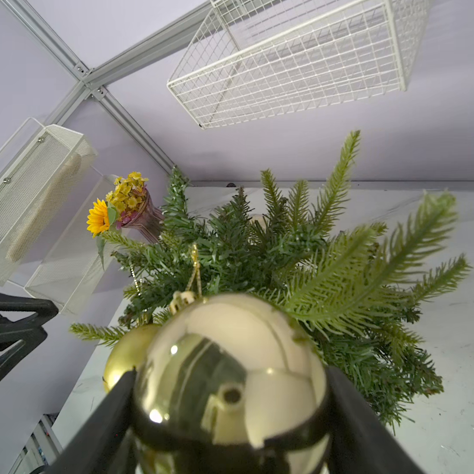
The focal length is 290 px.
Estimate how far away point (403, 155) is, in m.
0.530
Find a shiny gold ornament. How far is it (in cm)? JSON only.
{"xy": [222, 379], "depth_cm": 6.9}
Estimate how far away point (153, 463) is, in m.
0.068
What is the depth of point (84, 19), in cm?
60.9
